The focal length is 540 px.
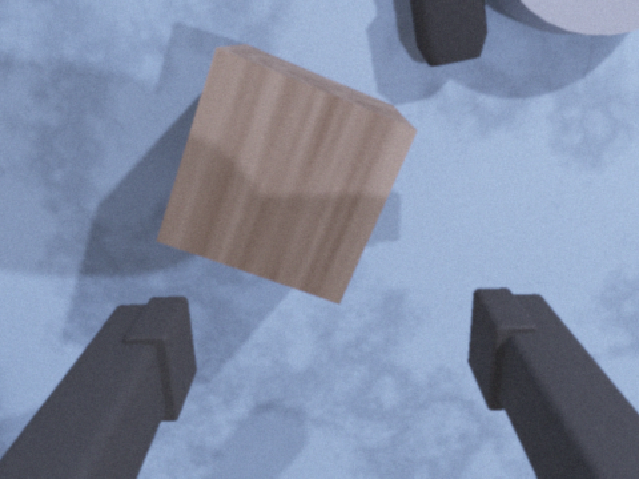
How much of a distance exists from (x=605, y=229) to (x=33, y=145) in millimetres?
185

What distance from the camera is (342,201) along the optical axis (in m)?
0.127

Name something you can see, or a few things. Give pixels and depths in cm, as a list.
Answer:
- block (284, 172): 12.5 cm
- plug (449, 29): 14.3 cm

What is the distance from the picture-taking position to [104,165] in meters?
0.173

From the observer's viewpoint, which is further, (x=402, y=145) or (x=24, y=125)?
(x=24, y=125)

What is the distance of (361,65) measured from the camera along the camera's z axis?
16.1 centimetres

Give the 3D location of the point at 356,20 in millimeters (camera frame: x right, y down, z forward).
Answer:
(11, -63, 157)

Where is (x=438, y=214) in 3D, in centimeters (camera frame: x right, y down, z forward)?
(3.9, -0.8, 17.7)

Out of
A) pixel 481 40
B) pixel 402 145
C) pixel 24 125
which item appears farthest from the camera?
pixel 24 125

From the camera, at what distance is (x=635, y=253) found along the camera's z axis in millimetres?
181

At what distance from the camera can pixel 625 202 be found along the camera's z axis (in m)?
0.175

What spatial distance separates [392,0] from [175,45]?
0.064m

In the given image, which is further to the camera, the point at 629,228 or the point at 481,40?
the point at 629,228

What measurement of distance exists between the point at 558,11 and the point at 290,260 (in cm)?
9.4

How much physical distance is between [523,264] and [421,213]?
41 millimetres

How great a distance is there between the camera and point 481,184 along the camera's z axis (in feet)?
0.568

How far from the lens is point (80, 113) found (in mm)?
167

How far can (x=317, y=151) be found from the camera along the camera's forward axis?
12.3 centimetres
